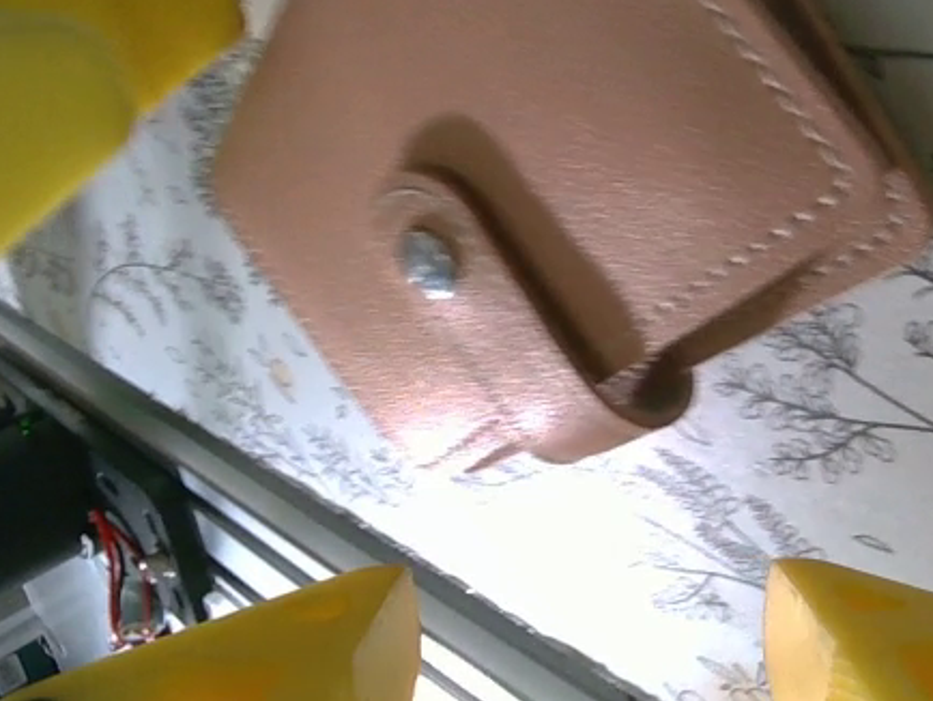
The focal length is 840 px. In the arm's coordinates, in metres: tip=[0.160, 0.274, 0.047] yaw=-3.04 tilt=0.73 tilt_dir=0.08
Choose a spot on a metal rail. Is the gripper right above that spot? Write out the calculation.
Metal rail: pixel (254, 510)
Where the gripper would land: (758, 458)
Offset right in the image ≈ -0.173 m
Offset up in the image ≈ -0.102 m
Image right, in the arm's axes = (cos(yaw), sin(yaw)) = (cos(-3.04), sin(-3.04)) = (-0.995, -0.101)
Image up, in the arm's axes = (-sin(yaw), cos(yaw)) = (0.101, -0.995)
Move = offset right * image right + offset up * image up = -0.173 * (-0.995, -0.101) + (-0.102) * (0.101, -0.995) = (0.162, 0.119) m
Target = tip + move = (0.160, 0.274) + (0.162, 0.119) = (0.322, 0.393) m
Length of the move = sqrt(0.162^2 + 0.119^2) = 0.201 m
Lined up (within 0.02 m)? 0.201 >= 0.02, so no
